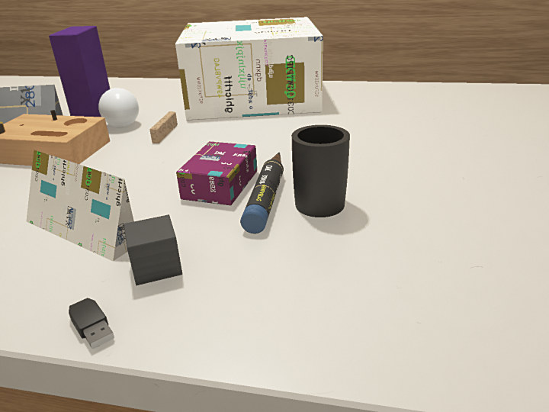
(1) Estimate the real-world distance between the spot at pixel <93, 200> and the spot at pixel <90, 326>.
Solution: Approximately 9.8cm
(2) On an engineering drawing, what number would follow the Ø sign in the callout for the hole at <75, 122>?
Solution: Approximately 2.3cm
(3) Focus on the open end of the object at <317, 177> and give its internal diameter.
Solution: Approximately 3.3cm
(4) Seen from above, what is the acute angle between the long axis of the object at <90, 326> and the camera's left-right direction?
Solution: Approximately 51 deg
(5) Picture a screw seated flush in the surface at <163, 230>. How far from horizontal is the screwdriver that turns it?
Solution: Approximately 90 deg
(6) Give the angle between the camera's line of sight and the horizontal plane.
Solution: Approximately 30 deg
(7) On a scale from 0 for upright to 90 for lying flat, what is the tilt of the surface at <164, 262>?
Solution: Approximately 0 deg
